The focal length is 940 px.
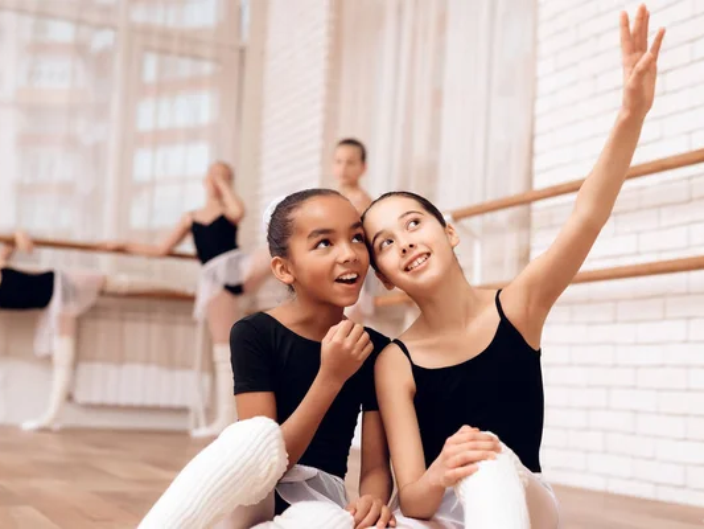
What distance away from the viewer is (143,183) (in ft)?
17.0

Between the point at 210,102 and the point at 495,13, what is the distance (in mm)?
2271

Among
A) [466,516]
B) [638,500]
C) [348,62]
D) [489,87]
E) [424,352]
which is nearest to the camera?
[466,516]

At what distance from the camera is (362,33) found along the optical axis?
4.67 metres

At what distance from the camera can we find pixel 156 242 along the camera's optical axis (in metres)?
5.15

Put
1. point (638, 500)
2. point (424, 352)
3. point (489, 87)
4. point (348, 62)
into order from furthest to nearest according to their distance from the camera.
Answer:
1. point (348, 62)
2. point (489, 87)
3. point (638, 500)
4. point (424, 352)

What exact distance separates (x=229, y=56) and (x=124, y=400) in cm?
208

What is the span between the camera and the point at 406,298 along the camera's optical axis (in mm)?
3608

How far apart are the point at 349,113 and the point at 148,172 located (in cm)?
125

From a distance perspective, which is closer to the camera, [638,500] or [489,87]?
[638,500]

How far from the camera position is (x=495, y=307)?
129cm

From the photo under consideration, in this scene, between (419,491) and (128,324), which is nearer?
(419,491)

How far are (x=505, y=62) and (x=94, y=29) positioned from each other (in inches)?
104

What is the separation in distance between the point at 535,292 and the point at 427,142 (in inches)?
108

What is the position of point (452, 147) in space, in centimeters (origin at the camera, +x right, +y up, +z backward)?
(40, 46, -373)

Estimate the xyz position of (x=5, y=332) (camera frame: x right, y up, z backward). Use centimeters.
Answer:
(-179, -35, -482)

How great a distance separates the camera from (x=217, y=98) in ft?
17.8

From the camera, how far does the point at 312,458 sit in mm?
1286

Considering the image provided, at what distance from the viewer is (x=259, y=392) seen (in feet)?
4.10

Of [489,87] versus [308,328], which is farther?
[489,87]

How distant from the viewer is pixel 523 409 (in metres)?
1.25

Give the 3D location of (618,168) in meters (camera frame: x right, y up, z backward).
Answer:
(0.35, 0.12, -1.23)

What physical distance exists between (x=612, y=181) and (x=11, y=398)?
4.26 m
